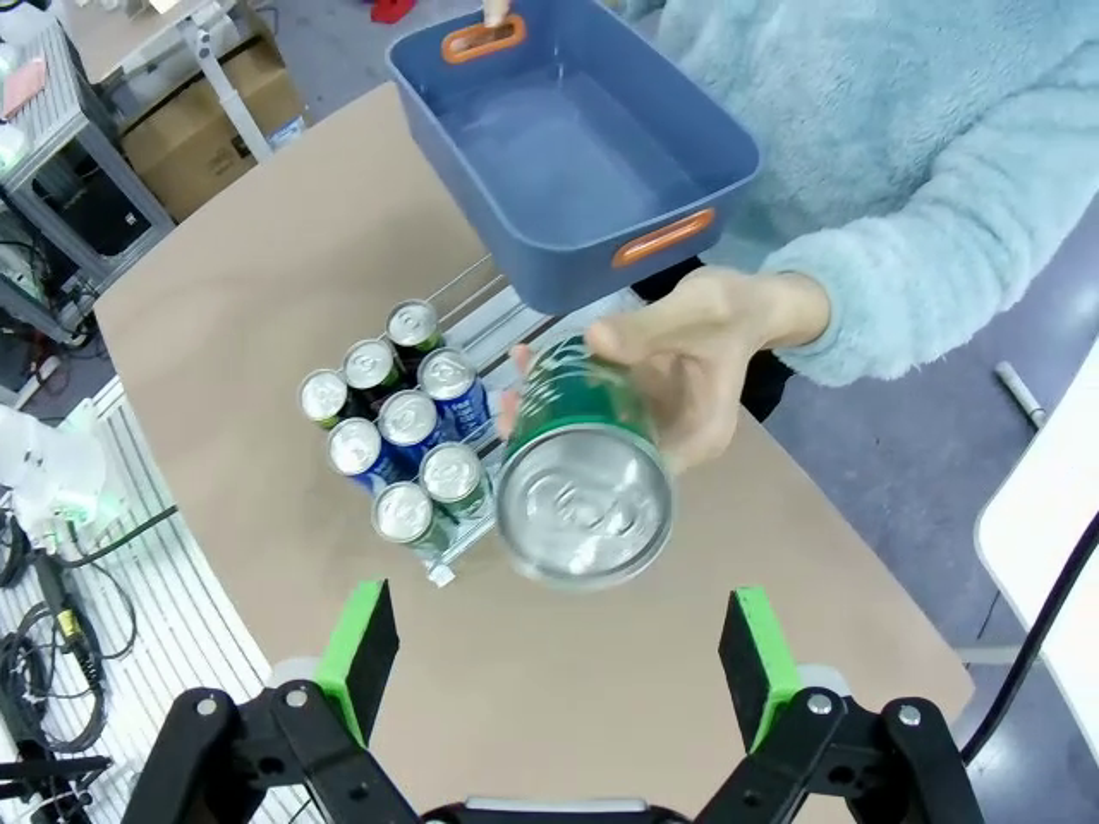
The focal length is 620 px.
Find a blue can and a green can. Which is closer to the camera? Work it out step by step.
Blue can: pixel (449, 376), depth: about 55.3 cm
Green can: pixel (586, 481), depth: about 21.4 cm
Compare the depths: 21.4 < 55.3
Answer: green can
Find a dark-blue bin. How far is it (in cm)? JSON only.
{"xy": [593, 167], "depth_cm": 49.6}
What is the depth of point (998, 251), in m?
0.362
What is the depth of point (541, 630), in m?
0.615
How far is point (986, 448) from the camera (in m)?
1.555
